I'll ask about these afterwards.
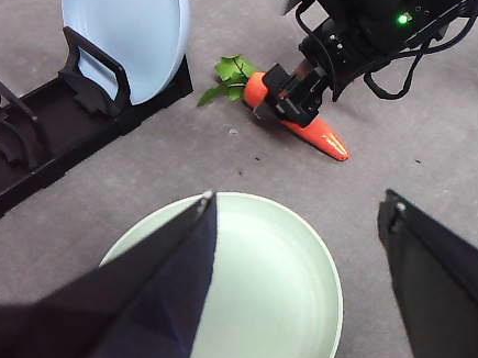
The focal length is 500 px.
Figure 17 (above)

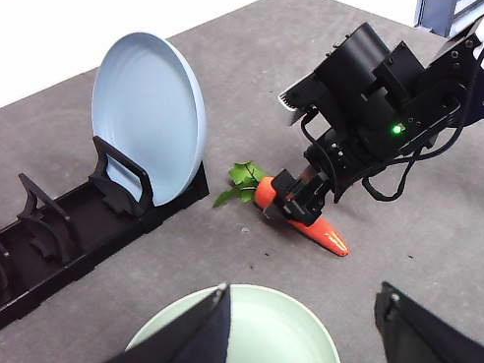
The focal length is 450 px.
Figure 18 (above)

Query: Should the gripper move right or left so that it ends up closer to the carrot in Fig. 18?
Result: right
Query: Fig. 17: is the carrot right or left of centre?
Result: right
